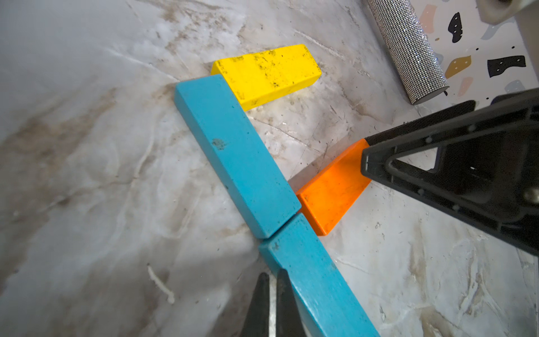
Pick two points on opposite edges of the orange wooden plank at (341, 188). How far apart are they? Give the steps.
Real size ≈ 3.0 cm
Opposite edges: (324, 168), (353, 202)
Size in pixels = √((353 - 324)² + (202 - 168)²) = 45 px
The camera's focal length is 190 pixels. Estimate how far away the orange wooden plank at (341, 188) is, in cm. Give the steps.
Distance from the camera = focal length · real size / size in pixels = 190 · 3.0 / 45 = 12.7 cm
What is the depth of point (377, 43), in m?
0.264
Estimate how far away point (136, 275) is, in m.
0.078
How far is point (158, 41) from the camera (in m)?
0.111
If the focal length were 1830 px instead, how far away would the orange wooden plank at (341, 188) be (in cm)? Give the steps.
Distance from the camera = focal length · real size / size in pixels = 1830 · 3.0 / 45 = 122.0 cm
